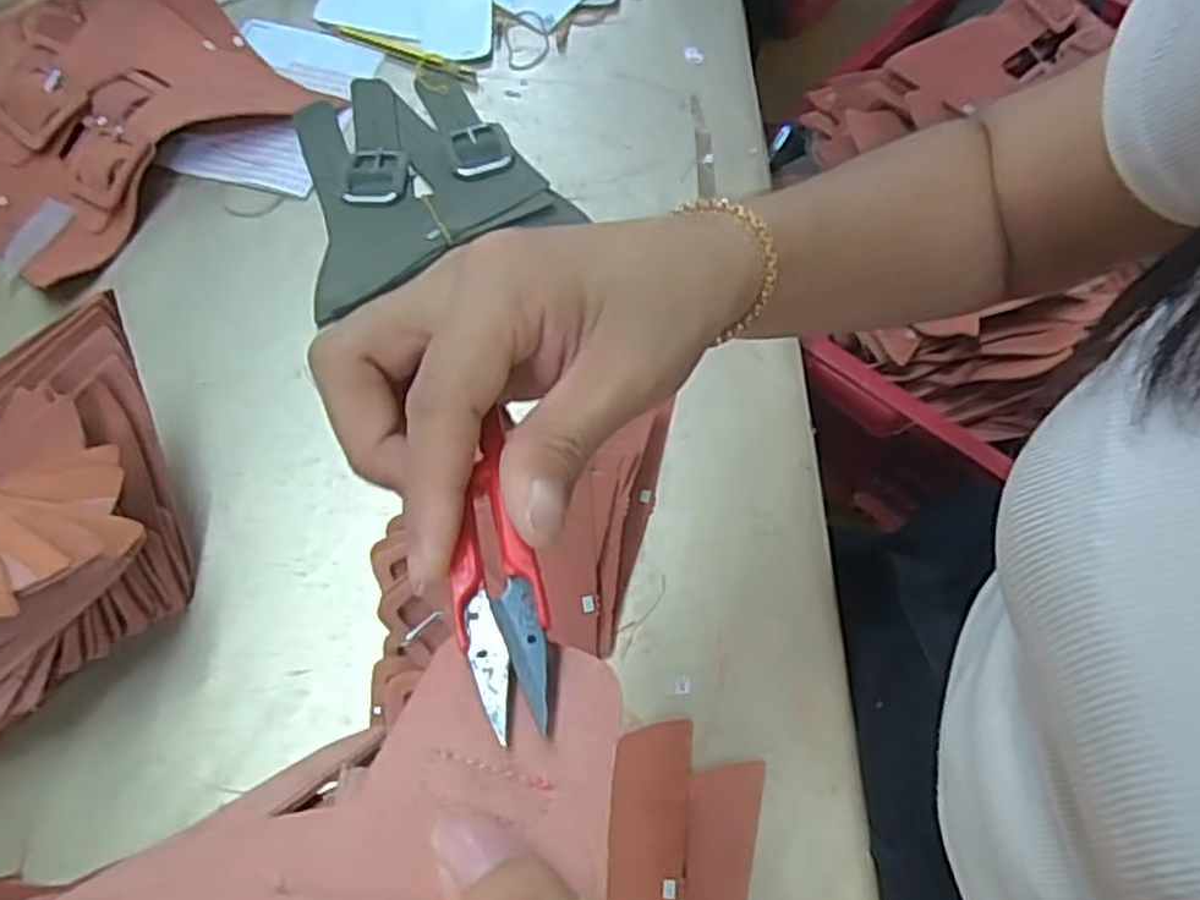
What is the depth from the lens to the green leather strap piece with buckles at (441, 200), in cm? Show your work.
Edge pixels: (315, 323), (585, 215)
Physical span parallel to the image plane ≈ 19.3 cm
Span in pixels = √((585 - 315)² + (323 - 215)²) = 291 px
Focal length ≈ 860 px
Distance from the camera = focal length · physical span / span in pixels = 860 · 19.3 / 291 = 57.0 cm
